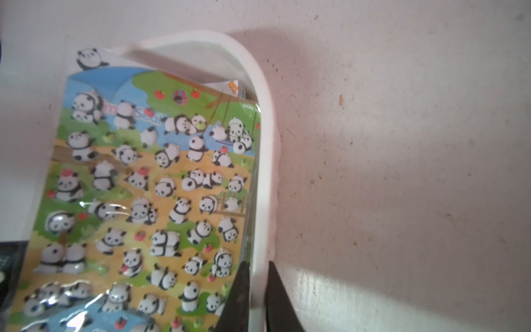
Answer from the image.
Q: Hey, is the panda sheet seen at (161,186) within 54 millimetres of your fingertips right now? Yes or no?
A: no
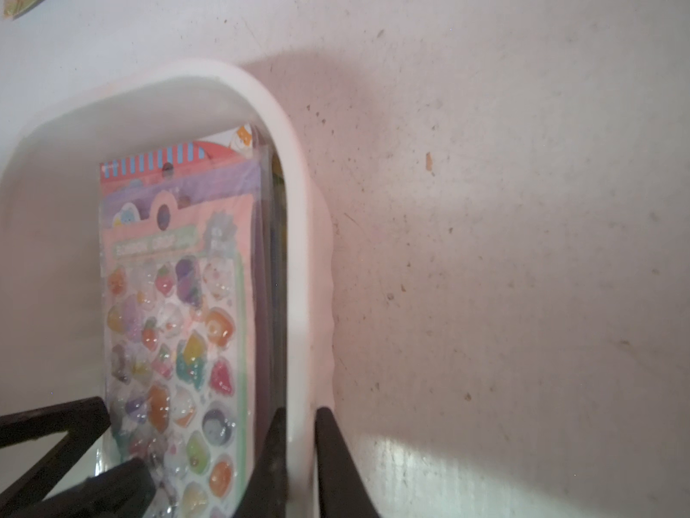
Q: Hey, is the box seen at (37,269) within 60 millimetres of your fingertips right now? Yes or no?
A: no
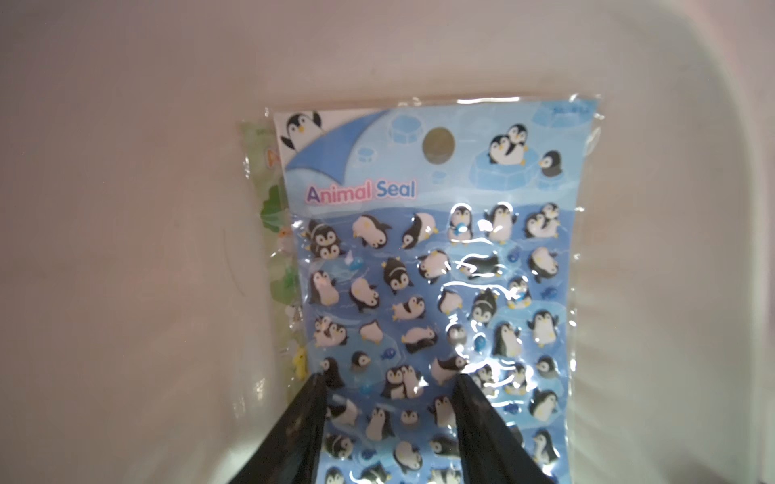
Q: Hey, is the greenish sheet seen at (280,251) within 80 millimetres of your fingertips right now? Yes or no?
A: yes
